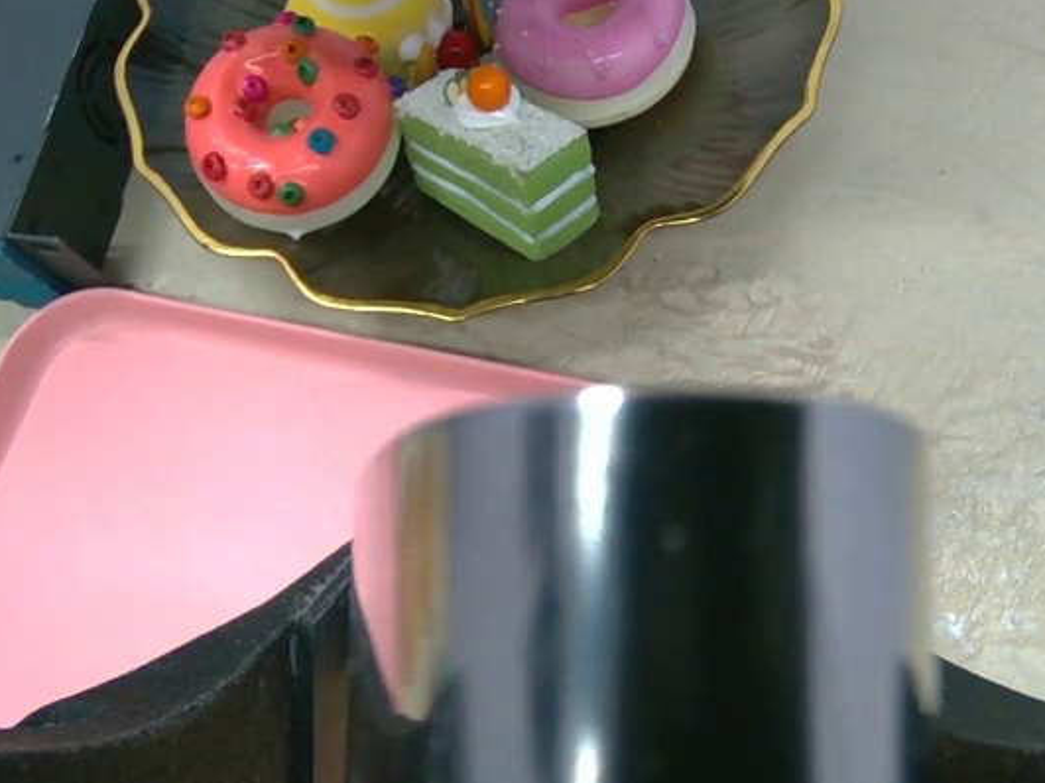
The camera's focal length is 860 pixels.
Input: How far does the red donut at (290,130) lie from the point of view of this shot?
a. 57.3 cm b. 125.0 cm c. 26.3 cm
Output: c
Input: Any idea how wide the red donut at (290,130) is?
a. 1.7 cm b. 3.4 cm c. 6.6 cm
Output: c
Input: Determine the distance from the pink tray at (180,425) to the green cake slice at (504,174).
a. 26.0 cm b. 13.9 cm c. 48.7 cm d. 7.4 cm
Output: b
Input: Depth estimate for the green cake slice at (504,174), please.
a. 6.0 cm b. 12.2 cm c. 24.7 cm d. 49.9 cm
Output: c
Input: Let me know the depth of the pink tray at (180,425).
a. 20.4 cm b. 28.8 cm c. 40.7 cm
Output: b
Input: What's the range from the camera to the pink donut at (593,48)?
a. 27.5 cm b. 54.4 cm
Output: a
